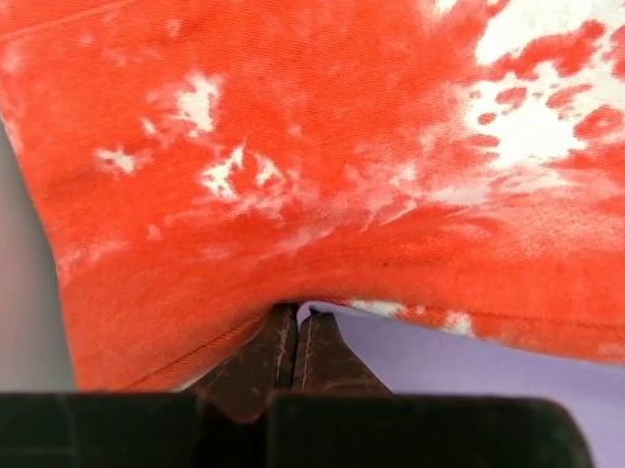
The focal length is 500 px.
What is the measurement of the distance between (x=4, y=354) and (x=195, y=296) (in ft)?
0.252

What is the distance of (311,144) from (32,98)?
97mm

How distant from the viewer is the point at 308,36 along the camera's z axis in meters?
0.167

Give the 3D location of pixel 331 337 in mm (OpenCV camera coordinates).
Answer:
(4, 23, 109)

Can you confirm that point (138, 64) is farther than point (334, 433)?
Yes

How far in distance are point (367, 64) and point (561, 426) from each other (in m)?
0.151

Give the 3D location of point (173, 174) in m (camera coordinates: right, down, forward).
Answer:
(-0.052, -0.022, 0.189)

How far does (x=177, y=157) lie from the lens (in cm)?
18.7

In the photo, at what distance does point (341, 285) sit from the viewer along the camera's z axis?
15.5cm

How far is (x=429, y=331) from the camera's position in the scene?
6.57 inches

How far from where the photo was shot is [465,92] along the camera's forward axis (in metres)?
0.161

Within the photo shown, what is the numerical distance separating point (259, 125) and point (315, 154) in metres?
0.023

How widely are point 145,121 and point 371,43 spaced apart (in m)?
0.083

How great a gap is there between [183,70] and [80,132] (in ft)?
0.143

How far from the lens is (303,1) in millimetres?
165

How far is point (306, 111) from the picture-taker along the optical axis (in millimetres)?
176

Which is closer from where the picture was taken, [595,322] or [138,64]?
[595,322]

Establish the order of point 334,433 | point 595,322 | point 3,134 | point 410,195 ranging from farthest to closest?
point 3,134 → point 410,195 → point 595,322 → point 334,433

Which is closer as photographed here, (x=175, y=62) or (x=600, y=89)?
(x=600, y=89)

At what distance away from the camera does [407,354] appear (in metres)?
0.168

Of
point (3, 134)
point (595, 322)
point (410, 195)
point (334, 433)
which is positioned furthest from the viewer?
point (3, 134)

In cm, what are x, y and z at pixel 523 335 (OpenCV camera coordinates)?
(6.1, 2.9, 14.1)

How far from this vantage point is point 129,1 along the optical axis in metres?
0.166
